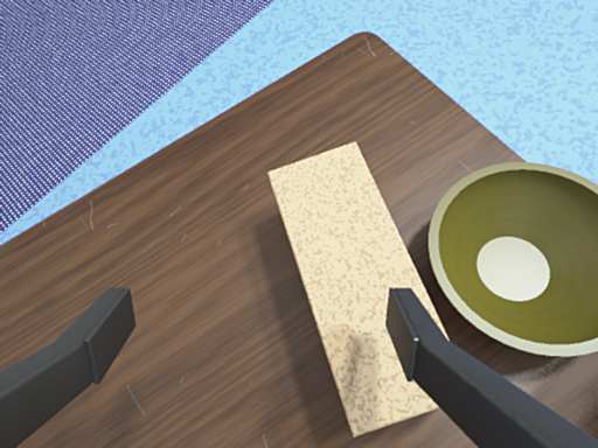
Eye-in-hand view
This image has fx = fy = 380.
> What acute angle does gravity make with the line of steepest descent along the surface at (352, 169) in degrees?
90°
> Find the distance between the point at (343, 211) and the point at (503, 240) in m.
0.097 m
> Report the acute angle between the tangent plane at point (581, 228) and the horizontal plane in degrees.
48°
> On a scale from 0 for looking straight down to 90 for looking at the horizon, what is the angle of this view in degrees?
26°
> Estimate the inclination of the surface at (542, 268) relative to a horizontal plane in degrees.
1°
